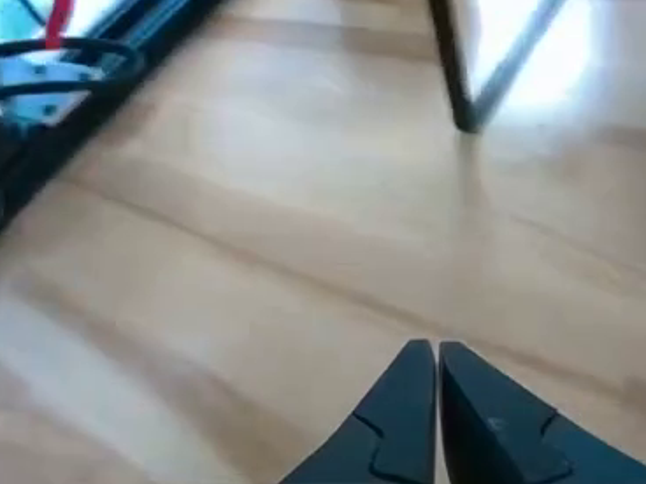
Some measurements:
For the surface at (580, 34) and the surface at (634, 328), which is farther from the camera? surface at (580, 34)
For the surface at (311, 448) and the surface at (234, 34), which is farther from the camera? surface at (234, 34)
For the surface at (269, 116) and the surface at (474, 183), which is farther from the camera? surface at (269, 116)
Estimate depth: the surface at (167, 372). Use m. 0.251
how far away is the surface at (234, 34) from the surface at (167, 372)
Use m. 0.258
